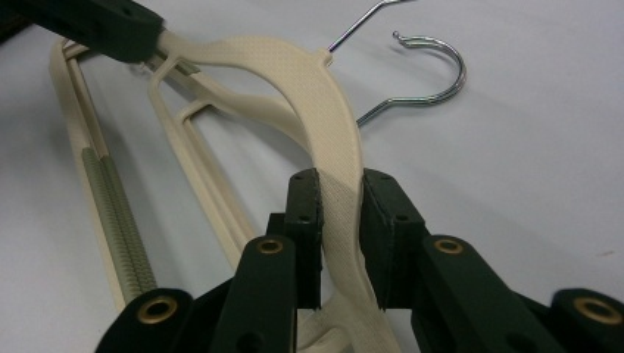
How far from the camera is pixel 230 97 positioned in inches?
7.46

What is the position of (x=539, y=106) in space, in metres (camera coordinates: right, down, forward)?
(0.111, -0.034, 0.154)

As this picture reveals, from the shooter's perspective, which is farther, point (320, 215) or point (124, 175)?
point (124, 175)

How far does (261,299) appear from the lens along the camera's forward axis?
2.03 inches

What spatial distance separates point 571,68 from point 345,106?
0.468 feet

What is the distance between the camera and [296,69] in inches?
4.24

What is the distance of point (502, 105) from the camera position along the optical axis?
15.9cm

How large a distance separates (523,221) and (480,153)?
0.115 feet

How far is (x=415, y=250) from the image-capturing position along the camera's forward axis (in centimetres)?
6.8

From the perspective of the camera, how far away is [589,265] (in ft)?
0.390

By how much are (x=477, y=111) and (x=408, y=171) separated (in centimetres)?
4.9

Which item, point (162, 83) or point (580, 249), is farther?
point (162, 83)

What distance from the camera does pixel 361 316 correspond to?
99mm

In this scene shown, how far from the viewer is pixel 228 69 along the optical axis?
21.0 cm

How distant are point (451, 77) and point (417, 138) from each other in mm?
45

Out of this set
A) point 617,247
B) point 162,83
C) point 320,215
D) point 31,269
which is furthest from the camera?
point 162,83

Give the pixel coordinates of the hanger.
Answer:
(324, 103)

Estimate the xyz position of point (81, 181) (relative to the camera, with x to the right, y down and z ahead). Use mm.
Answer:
(-129, 3, 178)
